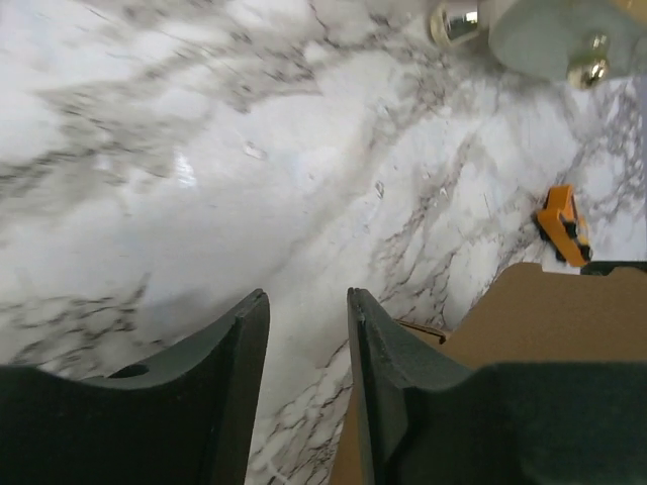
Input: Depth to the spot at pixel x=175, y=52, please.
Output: around 15.5 cm
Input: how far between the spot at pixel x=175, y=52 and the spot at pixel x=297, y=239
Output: around 9.5 cm
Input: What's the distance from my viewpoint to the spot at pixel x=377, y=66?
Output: around 21.9 cm
